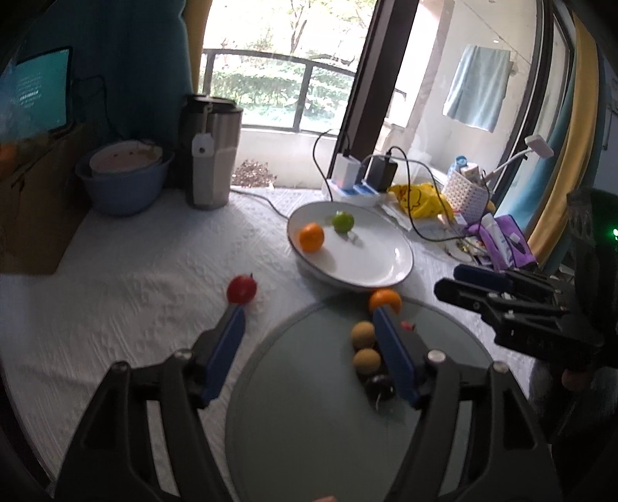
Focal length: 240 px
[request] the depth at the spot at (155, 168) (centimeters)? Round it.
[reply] ~25 centimeters
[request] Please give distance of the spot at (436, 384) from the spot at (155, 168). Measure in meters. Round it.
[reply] ~0.34 meters
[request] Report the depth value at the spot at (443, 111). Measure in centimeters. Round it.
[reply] ~134 centimeters
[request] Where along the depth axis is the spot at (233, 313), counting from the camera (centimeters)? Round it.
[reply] ~11 centimeters
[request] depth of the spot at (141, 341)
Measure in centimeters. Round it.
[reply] ~16 centimeters
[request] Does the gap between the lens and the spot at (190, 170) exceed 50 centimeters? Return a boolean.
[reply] false
